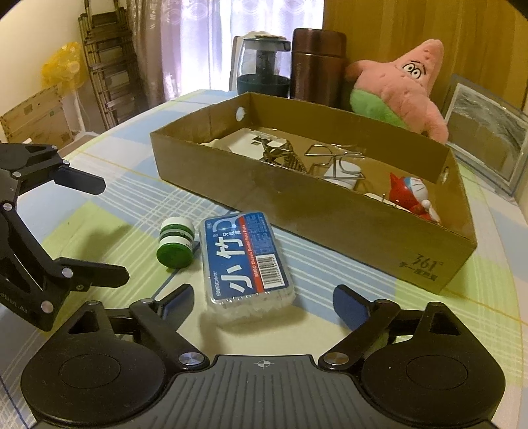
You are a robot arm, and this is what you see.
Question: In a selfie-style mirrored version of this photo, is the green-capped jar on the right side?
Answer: yes

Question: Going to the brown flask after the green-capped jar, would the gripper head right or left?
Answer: right

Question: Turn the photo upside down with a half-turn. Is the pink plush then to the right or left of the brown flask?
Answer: left

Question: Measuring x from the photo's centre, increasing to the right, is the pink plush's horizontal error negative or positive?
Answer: positive

